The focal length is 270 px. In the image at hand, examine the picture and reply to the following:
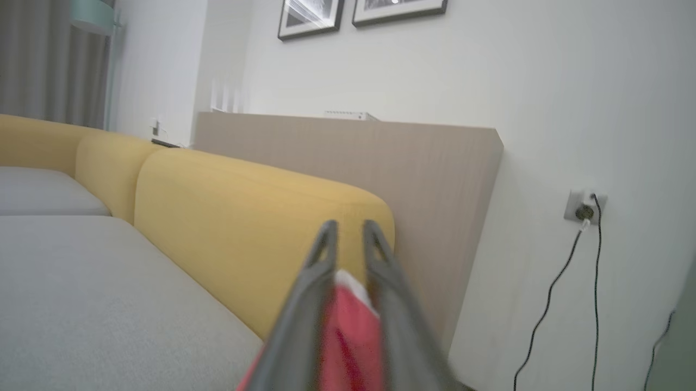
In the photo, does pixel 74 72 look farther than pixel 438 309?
Yes

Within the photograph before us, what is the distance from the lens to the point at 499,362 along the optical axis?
33.59 inches

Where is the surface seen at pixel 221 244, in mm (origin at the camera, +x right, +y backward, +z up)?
(-358, -747, -106)

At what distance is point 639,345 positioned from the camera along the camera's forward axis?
25.94 inches

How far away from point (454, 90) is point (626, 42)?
1.532 feet

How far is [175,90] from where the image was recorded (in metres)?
1.57

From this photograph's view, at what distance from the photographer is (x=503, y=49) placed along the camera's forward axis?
85.3cm

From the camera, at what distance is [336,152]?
0.92 meters

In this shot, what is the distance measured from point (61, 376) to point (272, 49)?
5.285 ft

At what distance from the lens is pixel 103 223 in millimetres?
966

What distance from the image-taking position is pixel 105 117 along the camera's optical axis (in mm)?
2434

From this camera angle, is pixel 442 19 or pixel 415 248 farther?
pixel 442 19

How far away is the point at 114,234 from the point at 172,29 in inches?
57.50

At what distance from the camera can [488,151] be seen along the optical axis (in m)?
0.65

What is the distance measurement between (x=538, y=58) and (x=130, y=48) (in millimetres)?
2794

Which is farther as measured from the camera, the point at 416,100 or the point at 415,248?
the point at 416,100

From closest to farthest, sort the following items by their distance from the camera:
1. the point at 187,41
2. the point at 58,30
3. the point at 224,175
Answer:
the point at 224,175
the point at 187,41
the point at 58,30

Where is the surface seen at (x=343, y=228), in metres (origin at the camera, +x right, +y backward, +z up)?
(-0.010, -0.567, -0.045)

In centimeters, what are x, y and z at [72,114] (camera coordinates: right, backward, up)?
(-253.6, -232.0, 85.2)

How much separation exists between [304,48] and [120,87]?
1.91 metres

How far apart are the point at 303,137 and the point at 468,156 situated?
0.59 metres

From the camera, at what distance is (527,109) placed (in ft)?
2.68

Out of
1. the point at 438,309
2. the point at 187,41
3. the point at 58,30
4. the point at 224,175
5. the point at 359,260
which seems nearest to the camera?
the point at 359,260
